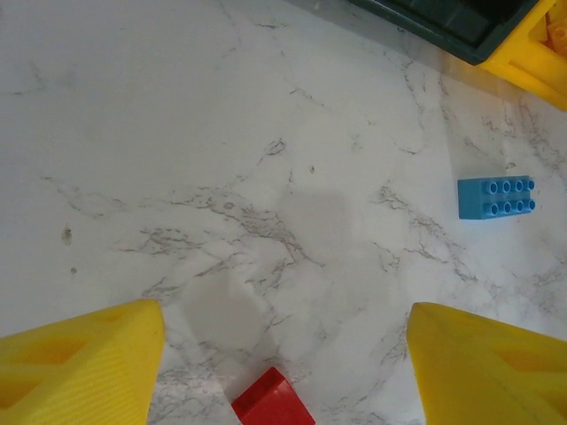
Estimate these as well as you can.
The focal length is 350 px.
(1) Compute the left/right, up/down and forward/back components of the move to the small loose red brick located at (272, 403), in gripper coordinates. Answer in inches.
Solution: Left 0.3 inches, down 4.3 inches, forward 1.6 inches.
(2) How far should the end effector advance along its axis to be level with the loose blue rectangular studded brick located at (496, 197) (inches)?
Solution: 6.6 inches.
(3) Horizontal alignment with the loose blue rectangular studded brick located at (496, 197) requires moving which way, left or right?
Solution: Right.
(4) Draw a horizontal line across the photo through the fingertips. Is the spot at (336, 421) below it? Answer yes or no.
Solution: Yes.
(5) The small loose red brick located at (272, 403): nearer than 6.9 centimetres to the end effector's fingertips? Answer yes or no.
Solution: No.
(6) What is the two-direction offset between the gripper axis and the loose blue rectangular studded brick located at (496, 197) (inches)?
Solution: Right 6.3 inches, down 1.9 inches.
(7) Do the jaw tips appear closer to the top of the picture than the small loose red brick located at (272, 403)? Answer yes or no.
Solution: Yes.
